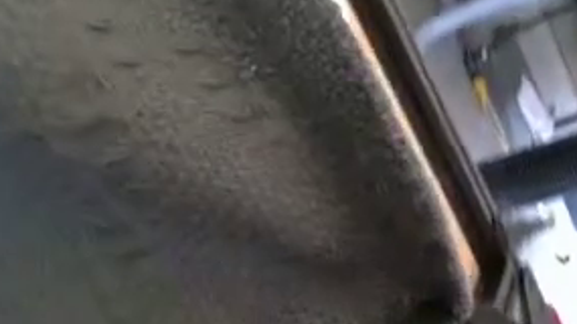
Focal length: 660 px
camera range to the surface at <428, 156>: 0.40 m
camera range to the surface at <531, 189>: 1.51 m
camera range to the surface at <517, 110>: 3.05 m
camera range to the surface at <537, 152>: 1.52 m
